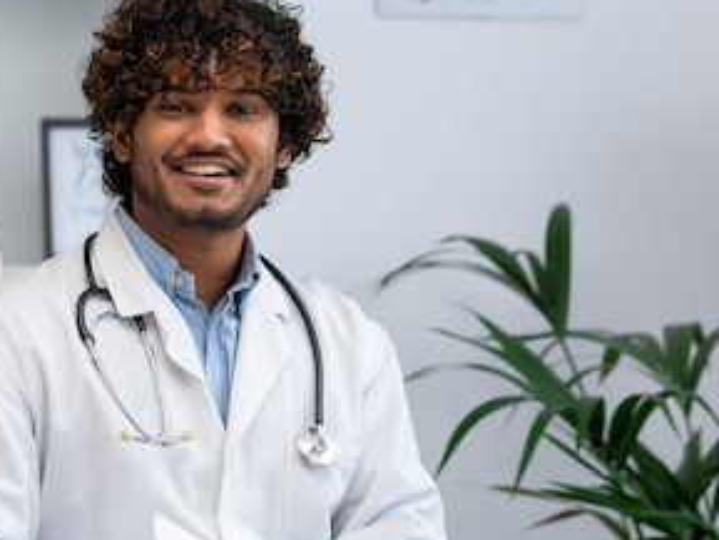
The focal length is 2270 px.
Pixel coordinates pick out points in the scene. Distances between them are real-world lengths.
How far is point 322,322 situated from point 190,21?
36 centimetres

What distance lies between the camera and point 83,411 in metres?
2.35

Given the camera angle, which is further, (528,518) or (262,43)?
(528,518)

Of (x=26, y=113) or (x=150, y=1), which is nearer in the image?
(x=150, y=1)

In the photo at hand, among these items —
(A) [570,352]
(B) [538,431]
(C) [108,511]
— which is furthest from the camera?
(A) [570,352]

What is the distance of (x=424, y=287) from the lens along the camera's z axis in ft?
12.3

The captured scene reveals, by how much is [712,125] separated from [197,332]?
1.58m

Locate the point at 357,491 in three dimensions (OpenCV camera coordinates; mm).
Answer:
(-3, 242, 2481)

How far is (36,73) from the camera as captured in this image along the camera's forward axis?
374 cm

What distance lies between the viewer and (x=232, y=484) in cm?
235

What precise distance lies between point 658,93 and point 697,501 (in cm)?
79

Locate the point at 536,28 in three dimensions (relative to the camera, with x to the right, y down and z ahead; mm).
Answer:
(292, -399, 3765)

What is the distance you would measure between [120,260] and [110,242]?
3cm

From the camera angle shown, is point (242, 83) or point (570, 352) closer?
point (242, 83)

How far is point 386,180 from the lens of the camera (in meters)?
3.73

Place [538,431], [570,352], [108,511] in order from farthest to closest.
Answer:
[570,352] > [538,431] > [108,511]

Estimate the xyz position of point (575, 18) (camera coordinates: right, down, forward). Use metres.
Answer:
(0.36, -0.42, 3.77)

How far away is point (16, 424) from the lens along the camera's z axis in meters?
2.31

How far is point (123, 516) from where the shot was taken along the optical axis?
2.34 meters

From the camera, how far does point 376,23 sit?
3.73m

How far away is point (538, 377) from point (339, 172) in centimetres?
56

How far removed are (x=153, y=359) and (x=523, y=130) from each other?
152cm

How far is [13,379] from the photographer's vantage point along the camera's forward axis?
234 cm
